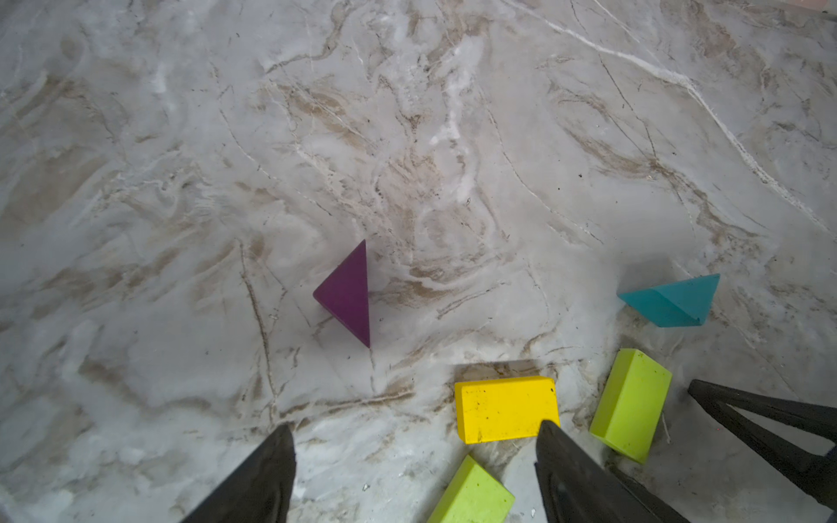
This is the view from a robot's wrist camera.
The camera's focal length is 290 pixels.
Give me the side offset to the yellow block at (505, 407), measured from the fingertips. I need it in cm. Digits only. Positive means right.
5.4
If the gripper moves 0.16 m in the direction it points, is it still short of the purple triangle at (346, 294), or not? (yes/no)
no
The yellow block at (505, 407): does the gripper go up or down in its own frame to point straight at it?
down
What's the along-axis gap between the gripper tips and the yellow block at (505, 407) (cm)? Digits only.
5.9
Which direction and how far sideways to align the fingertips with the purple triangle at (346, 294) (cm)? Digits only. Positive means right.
-3.7
